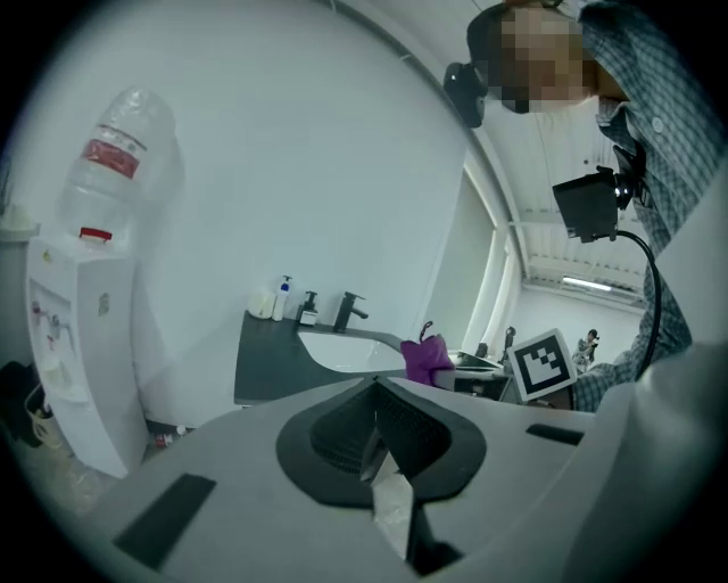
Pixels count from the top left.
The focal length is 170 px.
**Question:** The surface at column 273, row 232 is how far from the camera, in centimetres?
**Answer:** It's about 59.4 cm away.

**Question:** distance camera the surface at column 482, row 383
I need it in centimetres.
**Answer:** It's roughly 18.1 cm from the lens.

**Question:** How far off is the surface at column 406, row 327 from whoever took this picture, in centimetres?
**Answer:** The depth is 115.1 cm.

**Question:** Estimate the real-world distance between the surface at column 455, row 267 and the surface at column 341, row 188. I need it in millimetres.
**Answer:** My estimate is 1398 mm.

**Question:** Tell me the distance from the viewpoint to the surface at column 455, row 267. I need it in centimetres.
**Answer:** Maybe 165.3 cm.

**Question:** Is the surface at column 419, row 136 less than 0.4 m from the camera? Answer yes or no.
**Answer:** no

